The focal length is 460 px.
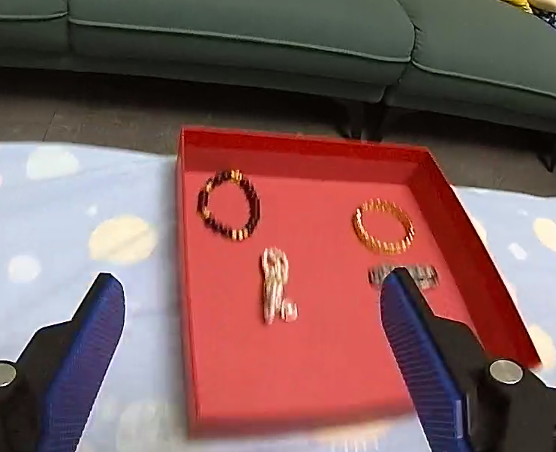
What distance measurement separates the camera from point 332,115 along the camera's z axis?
123.2cm

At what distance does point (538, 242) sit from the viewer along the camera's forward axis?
1.478ft

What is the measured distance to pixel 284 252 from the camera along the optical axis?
36.9 cm

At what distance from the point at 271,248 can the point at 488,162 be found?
1.105m

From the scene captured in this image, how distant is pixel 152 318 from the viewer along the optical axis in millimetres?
300

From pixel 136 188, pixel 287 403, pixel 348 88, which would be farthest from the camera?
pixel 348 88

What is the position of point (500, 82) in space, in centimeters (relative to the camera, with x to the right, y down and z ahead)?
(52.1, -31.4, 95.2)

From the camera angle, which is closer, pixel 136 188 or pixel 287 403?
pixel 287 403

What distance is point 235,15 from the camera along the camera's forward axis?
787mm

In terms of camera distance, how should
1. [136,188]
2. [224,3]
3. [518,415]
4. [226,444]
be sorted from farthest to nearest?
1. [224,3]
2. [136,188]
3. [226,444]
4. [518,415]

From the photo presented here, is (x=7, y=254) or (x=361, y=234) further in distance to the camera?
(x=361, y=234)

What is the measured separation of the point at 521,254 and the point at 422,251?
0.123m

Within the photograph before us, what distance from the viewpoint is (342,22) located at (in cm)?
84.3

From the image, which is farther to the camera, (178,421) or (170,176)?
(170,176)

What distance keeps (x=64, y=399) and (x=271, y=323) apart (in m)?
0.249

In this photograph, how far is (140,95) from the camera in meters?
1.108

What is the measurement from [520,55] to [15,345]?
1.131 m

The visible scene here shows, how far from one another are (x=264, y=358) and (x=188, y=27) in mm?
667

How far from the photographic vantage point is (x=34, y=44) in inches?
29.79

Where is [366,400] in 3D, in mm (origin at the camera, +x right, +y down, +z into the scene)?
(60, 119, 296)

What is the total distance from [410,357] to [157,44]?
818 mm

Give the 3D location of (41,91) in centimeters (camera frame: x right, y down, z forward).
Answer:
(-59.6, -32.6, 102.8)

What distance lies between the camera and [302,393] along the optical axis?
291 mm
